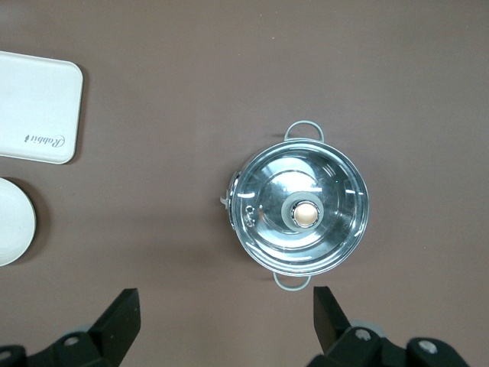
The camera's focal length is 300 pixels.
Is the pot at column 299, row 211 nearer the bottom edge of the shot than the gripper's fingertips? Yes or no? no
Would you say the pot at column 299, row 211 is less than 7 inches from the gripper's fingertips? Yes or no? no
